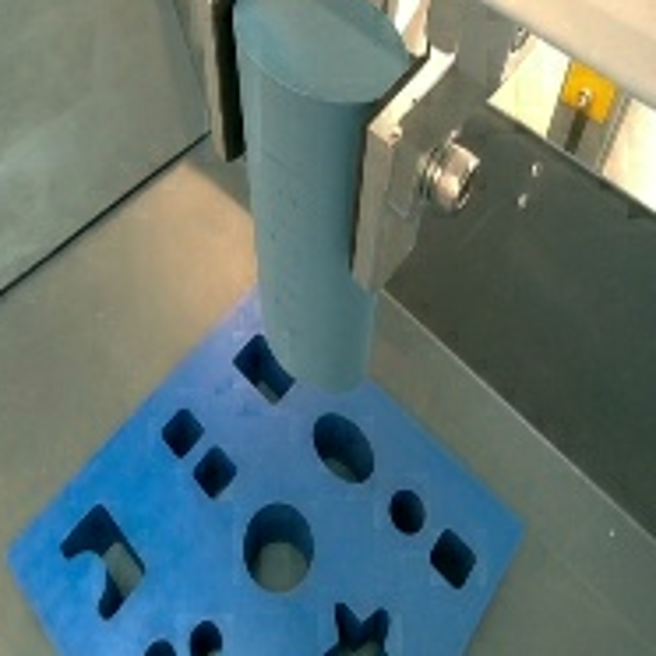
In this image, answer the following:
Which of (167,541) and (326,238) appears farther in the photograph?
(167,541)

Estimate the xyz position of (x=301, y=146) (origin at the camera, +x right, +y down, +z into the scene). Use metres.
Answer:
(-0.006, -0.029, 0.116)

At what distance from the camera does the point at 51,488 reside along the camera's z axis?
1.301ft

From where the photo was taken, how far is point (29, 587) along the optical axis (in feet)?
1.033

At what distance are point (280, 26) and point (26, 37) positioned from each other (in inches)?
19.51

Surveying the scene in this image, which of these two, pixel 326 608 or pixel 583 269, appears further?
pixel 583 269

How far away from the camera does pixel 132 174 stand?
544 mm

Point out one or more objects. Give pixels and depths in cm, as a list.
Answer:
- board (276, 559): 38.3 cm

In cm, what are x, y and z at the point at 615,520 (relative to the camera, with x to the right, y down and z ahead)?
(20.4, 10.2, 41.2)

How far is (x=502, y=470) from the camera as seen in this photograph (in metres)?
0.424

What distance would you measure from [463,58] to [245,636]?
27.8cm

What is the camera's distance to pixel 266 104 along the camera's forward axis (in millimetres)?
115

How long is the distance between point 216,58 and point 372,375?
0.346 meters

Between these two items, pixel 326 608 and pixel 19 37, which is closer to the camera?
pixel 326 608

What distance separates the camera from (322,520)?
0.347 metres

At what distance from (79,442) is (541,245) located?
35.7 centimetres

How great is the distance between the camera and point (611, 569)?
395 millimetres

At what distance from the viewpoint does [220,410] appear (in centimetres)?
37.8
